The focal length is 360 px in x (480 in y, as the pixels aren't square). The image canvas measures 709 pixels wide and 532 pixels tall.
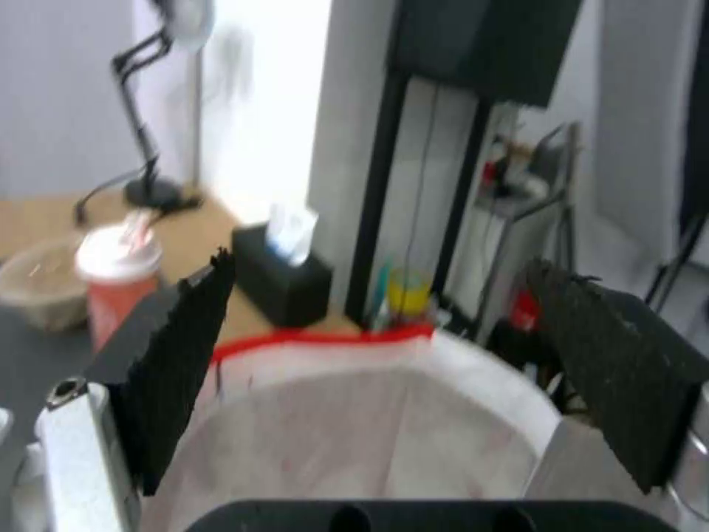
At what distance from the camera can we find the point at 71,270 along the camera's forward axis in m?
0.644

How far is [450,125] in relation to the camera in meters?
1.119

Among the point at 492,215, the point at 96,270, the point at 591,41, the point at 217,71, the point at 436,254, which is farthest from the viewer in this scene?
the point at 591,41

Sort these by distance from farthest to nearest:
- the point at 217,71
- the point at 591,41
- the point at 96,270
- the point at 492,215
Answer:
the point at 591,41 > the point at 492,215 > the point at 217,71 > the point at 96,270

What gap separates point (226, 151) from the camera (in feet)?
3.436

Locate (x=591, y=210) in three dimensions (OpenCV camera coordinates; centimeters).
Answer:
(148.2, -24.7, 222.4)

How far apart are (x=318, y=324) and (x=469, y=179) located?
745 millimetres

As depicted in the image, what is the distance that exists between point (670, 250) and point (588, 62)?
4.331 feet

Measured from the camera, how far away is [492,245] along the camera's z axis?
1.650 m

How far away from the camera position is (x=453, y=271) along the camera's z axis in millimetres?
1743

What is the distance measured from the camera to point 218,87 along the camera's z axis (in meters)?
1.032

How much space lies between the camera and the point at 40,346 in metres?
0.567

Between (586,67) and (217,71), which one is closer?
(217,71)

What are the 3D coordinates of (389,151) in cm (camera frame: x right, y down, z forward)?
(7.9, -19.5, 83.3)

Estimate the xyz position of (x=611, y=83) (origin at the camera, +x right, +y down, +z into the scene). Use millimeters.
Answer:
(951, -501, 1318)

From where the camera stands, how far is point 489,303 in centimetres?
183.6

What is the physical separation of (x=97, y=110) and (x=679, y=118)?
1886mm

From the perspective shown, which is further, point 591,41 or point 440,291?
point 591,41

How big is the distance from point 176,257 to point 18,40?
0.797m

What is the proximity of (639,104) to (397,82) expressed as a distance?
95.9cm

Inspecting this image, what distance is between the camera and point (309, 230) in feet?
2.328

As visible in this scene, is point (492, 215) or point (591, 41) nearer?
point (492, 215)

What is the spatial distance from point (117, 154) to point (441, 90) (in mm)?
1194
